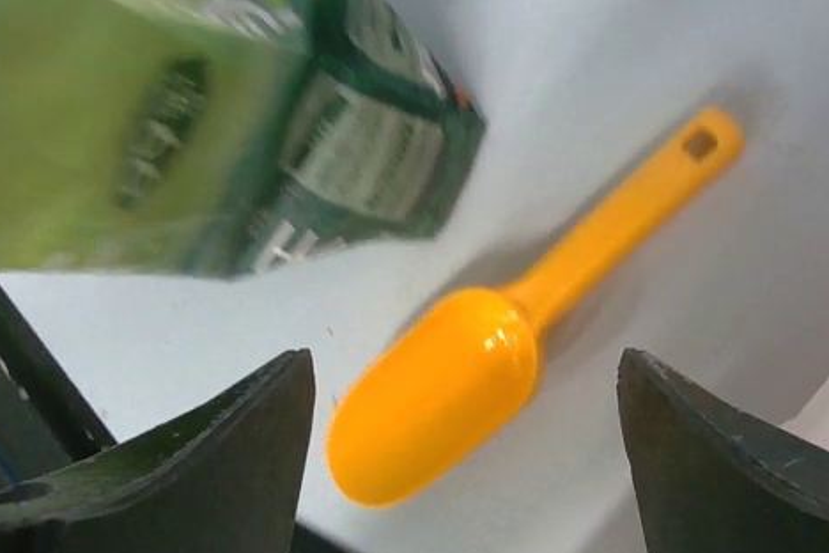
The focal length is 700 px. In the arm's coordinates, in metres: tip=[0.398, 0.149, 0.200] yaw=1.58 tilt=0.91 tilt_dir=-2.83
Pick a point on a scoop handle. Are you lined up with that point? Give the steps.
Scoop handle: pixel (693, 158)
Spot straight below the gripper: (610, 308)
Error right in the picture ~ 0.037 m
Error up in the picture ~ 0.064 m
Picture right, in the arm's axes = (cos(yaw), sin(yaw)) = (cos(1.58), sin(1.58)) = (-0.009, 1.000)
Picture up, in the arm's axes = (-sin(yaw), cos(yaw)) = (-1.000, -0.009)
Move = error right * picture right + error up * picture up = 0.037 * (-0.009, 1.000) + 0.064 * (-1.000, -0.009) = (-0.064, 0.036) m
Target = tip + move = (0.398, 0.149) + (-0.064, 0.036) = (0.334, 0.185) m
Distance to move = sqrt((-0.064)**2 + 0.036**2) = 0.073 m
Lined up (within 0.02 m)? 0.073 >= 0.02, so no
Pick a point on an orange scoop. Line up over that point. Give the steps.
Orange scoop: pixel (459, 374)
Spot straight below the gripper: (610, 308)
Error right in the picture ~ -0.062 m
Error up in the picture ~ -0.029 m
Picture right, in the arm's axes = (cos(yaw), sin(yaw)) = (cos(1.58), sin(1.58)) = (-0.009, 1.000)
Picture up, in the arm's axes = (-sin(yaw), cos(yaw)) = (-1.000, -0.009)
Move = error right * picture right + error up * picture up = -0.062 * (-0.009, 1.000) + (-0.029) * (-1.000, -0.009) = (0.030, -0.062) m
Target = tip + move = (0.398, 0.149) + (0.030, -0.062) = (0.428, 0.087) m
Distance to move = sqrt(0.030**2 + (-0.062)**2) = 0.069 m
Lined up before moving (within 0.02 m)? 0.069 >= 0.02, so no
